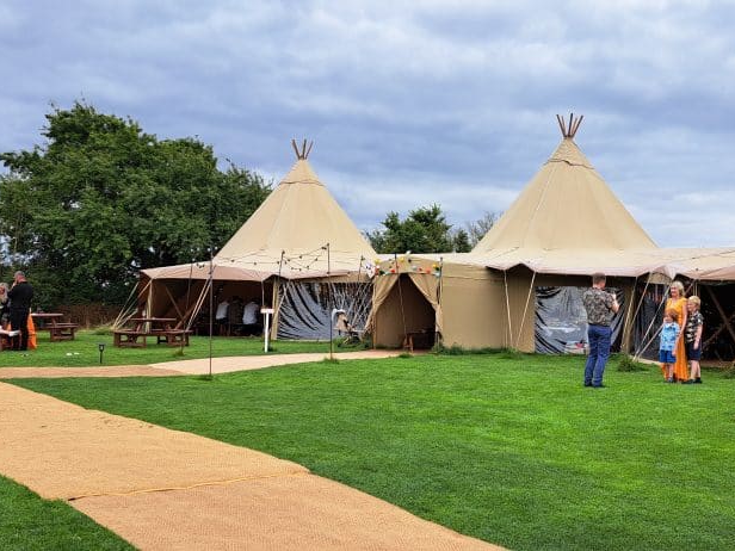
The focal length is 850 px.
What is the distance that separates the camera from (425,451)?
19.2ft

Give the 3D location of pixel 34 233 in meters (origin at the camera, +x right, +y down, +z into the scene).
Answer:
(-10.95, -1.40, 29.23)

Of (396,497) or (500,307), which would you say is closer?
(396,497)

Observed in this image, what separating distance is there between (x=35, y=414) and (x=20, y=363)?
538cm

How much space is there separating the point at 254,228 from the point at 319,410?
16722 millimetres

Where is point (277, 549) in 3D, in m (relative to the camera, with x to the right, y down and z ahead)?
(-0.39, 1.19, 3.72)

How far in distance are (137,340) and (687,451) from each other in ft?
49.2

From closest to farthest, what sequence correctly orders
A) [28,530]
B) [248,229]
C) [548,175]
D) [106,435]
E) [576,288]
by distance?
[28,530] → [106,435] → [576,288] → [548,175] → [248,229]

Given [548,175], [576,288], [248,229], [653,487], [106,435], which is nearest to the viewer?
[653,487]

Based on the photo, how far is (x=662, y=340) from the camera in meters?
10.8

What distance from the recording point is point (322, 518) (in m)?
4.21

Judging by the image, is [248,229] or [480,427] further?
[248,229]

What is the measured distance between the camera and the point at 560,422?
7178 mm

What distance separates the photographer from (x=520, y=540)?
12.5 ft

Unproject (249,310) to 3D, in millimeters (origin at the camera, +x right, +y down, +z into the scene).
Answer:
(-2893, 876, 21445)

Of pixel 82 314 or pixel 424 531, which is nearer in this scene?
pixel 424 531

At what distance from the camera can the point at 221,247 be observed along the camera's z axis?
29680 mm

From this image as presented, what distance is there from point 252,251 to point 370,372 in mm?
12384

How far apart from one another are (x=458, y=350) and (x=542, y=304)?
193 centimetres

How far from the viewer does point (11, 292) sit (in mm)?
14850

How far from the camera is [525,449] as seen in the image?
600cm

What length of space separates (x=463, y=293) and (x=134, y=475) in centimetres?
1148

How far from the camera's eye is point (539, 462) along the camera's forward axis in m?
5.54
